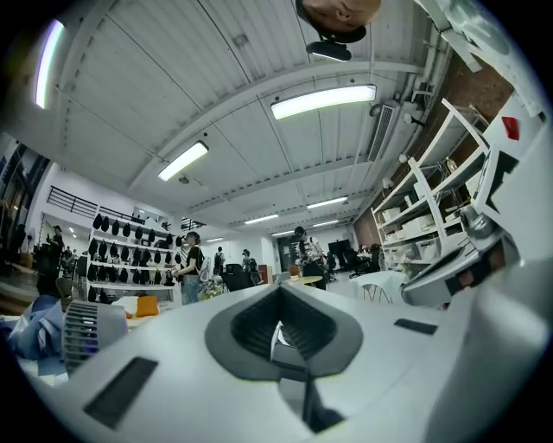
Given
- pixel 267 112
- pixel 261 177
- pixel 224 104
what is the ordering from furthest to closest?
1. pixel 261 177
2. pixel 267 112
3. pixel 224 104

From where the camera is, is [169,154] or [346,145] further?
[346,145]

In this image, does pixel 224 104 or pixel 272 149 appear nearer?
pixel 224 104

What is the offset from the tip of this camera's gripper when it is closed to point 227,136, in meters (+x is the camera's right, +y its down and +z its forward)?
(-0.786, -1.386, 1.659)

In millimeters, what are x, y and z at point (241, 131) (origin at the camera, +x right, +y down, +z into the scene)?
(-551, -1375, 1749)

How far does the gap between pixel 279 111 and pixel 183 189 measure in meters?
2.87

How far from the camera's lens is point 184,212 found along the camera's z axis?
11.449ft

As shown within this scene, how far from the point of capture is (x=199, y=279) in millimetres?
1842

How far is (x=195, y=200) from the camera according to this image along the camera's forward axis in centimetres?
338.7

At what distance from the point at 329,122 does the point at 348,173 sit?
5.728ft

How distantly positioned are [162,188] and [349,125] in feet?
13.84

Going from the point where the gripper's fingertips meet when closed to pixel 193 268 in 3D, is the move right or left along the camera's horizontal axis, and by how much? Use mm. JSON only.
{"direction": "left", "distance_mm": 1293}

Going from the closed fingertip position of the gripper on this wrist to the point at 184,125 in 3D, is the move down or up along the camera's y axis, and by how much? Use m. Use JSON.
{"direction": "up", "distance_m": 1.398}

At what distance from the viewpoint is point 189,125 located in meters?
1.31

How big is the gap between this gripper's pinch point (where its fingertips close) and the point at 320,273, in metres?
2.19

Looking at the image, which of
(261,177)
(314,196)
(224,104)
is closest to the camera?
(224,104)

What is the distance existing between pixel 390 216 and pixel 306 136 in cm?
238.2

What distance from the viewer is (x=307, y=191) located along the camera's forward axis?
3800 millimetres

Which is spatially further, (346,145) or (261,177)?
(261,177)

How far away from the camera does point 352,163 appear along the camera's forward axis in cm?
250.0

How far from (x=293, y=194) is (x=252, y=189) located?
4.278 ft

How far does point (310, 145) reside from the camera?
7.126 ft

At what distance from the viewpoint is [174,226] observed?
10.421ft

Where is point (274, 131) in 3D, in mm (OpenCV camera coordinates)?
(-48, -1415, 1837)

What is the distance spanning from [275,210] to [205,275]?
3431 mm

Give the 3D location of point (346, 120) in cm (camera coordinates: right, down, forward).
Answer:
(112.0, -161.9, 165.1)

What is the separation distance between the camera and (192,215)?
12.449 feet
